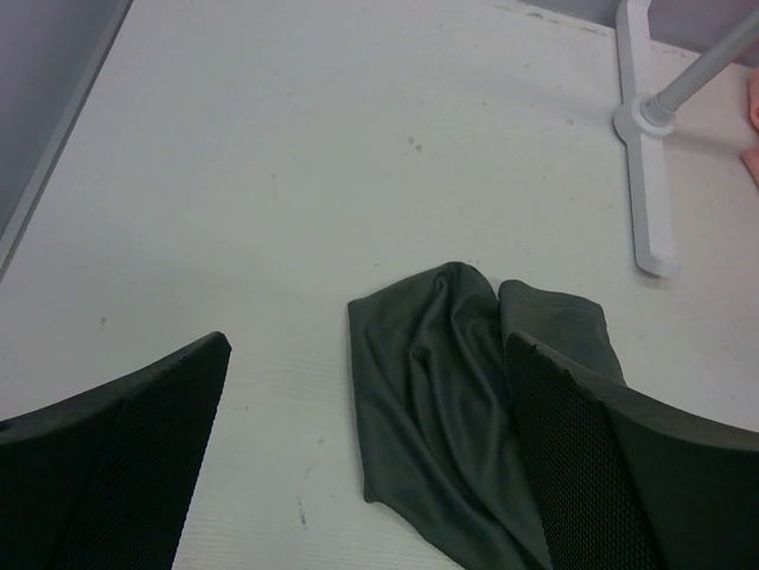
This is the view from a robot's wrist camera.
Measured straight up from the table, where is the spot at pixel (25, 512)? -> 29.5 centimeters.
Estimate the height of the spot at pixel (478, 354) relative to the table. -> 2.1 centimeters.
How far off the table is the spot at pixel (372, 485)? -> 1.5 centimeters.
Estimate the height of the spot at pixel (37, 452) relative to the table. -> 29.5 centimeters.
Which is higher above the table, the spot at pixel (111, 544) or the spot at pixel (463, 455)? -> The spot at pixel (111, 544).
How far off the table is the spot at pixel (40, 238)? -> 0.0 centimeters.
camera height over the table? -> 37.6 centimeters.
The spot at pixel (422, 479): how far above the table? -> 1.9 centimeters.
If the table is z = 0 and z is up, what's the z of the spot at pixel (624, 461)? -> 29.9 centimeters.
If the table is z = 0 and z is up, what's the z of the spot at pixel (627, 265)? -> 0.0 centimeters.
